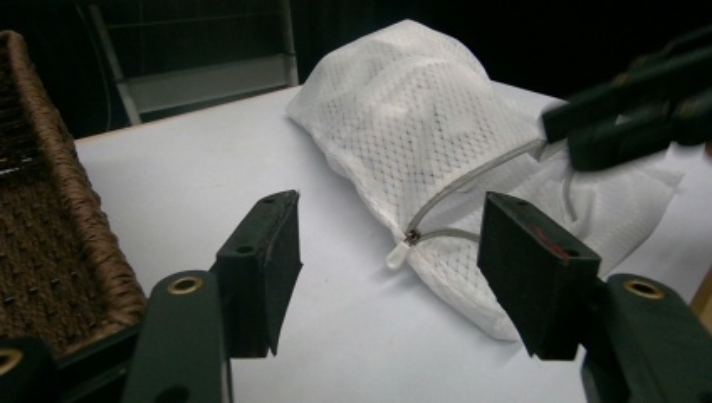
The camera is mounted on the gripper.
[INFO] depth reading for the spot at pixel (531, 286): 7.8 centimeters.
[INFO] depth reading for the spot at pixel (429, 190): 25.0 centimeters.
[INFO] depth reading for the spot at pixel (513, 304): 8.5 centimeters.
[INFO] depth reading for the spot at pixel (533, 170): 33.3 centimeters.
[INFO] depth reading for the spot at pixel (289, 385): 18.5 centimeters.
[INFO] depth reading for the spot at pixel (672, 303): 6.3 centimeters.
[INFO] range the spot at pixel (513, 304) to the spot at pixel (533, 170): 28.4 centimeters.
